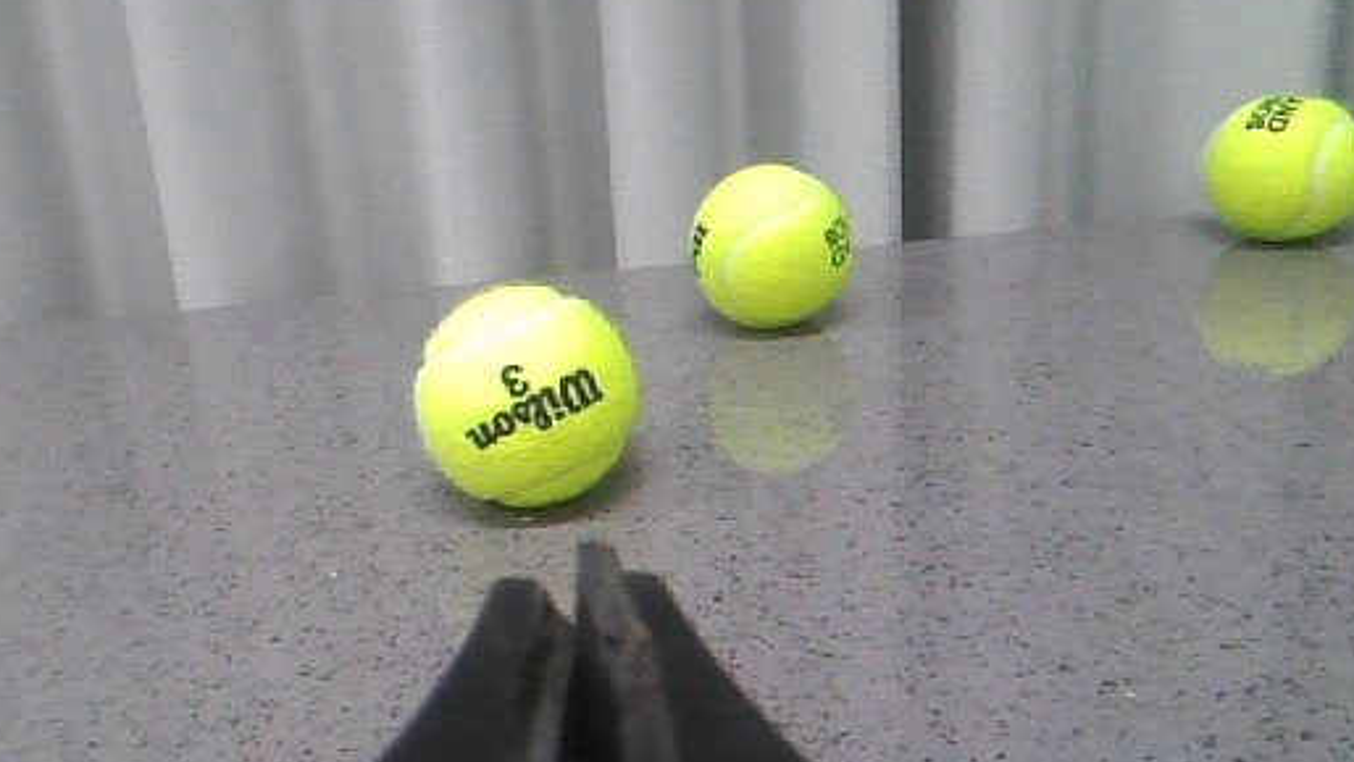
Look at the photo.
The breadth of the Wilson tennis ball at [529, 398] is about 6.7 cm.
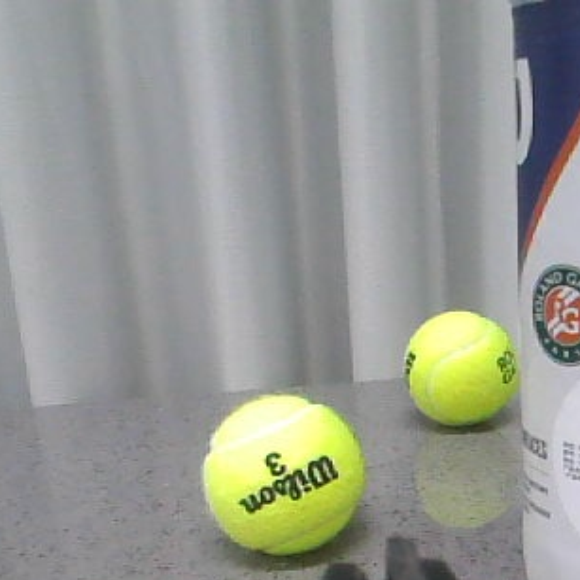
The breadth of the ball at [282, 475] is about 6.7 cm.
